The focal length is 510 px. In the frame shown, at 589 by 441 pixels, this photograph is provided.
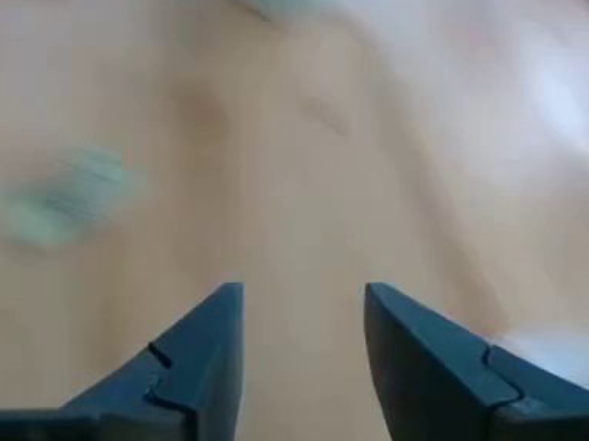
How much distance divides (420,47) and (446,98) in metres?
0.041

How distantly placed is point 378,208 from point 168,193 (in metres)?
0.102

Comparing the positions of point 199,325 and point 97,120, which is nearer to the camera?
point 199,325

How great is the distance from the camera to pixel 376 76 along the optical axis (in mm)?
297

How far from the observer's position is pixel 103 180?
0.727 ft

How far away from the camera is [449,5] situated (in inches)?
13.62

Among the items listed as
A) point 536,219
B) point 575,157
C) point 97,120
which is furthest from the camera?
point 575,157

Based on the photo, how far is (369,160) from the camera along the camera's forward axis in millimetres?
266

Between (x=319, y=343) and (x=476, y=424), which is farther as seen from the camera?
(x=319, y=343)

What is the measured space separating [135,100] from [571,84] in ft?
0.897

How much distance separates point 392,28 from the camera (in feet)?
1.051

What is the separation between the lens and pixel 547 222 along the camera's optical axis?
0.903ft

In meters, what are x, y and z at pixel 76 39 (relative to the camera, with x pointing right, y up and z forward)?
(-0.113, 0.094, 0.257)

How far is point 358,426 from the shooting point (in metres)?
0.201

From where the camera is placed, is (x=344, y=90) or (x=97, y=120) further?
(x=344, y=90)

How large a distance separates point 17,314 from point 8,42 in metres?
0.143

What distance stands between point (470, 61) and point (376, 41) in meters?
0.062

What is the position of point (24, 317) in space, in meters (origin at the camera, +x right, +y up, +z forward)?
(-0.104, -0.037, 0.188)

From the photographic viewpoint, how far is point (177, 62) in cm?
26.6

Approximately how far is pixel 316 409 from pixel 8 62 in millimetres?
216

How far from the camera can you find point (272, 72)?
0.279 metres

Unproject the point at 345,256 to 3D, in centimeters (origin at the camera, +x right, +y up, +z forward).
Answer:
(2.3, -1.7, 23.6)

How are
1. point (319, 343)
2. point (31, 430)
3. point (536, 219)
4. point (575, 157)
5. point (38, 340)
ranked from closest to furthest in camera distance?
point (31, 430)
point (38, 340)
point (319, 343)
point (536, 219)
point (575, 157)
